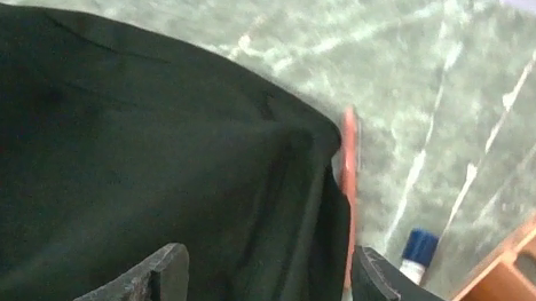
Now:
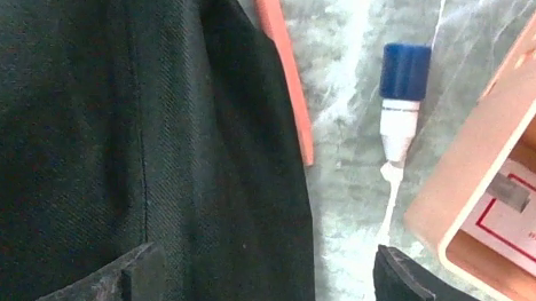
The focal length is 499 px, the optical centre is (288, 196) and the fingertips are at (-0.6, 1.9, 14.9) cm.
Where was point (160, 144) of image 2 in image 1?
[275, 251]
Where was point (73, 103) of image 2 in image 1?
[239, 207]
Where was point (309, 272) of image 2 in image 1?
out of view
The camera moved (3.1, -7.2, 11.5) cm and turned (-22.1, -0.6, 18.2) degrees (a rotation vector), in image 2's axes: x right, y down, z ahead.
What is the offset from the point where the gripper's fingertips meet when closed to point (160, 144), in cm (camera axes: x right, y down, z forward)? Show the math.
Same point in image 1: (275, 251)
Lens distortion: small
With the camera's turn undone = (275, 251) rotated by (22.1, 0.6, -18.2) degrees = (267, 59)
Disparity in x = 267 − 160 = 107 px
Pixels from centre = 267 − 288 = -21 px
Depth = (focal length × move right − pixels from centre × move ahead) / disparity = (499 × 3.1 − (-21) × 11.5) / 107 = (1546.9 − (-241.5)) / 107 = 1788.4 / 107 = 16.7 cm
Right of the camera = (x − centre x) × depth / focal length = (160 − 288) × 16.7 / 499 = -4.3 cm
Down from the camera = (y − centre y) × depth / focal length = (144 − 196) × 16.7 / 499 = -1.7 cm
Offset = (right, down, depth) − fingertips = (-4.3, -1.7, 16.7) − (-0.6, 1.9, 14.9) = (-3.7, -3.6, 1.8) cm
Would closing now pinch that exact spot? no
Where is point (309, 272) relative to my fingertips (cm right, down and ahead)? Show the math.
Same point in image 1: out of view, so can't triangulate
Estimated depth ≈ 21.8 cm
Right of the camera = (x − centre x) × depth / focal length = (309 − 288) × 21.8 / 499 = 0.9 cm
Down from the camera = (y − centre y) × depth / focal length = (272 − 196) × 21.8 / 499 = 3.3 cm
Offset = (right, down, depth) − fingertips = (0.9, 3.3, 21.8) − (-0.6, 1.9, 14.9) = (1.5, 1.4, 6.9) cm
Would closing now pinch that exact spot? no
